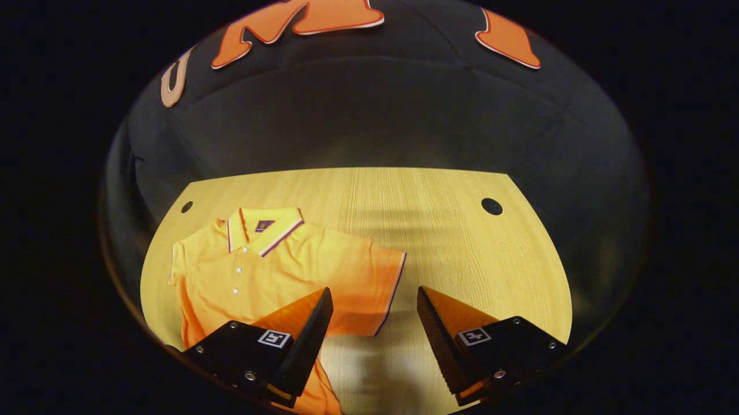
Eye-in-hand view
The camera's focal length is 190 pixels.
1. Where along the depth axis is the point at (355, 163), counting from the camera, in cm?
Roughly 43.1 centimeters.
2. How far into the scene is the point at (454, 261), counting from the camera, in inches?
Roughly 10.0 inches.
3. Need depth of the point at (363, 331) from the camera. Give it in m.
Roughly 0.188 meters.
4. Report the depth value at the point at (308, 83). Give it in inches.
Roughly 9.7 inches.
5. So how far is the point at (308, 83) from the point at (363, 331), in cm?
Roughly 45.3 centimeters.
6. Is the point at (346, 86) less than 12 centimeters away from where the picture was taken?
No.
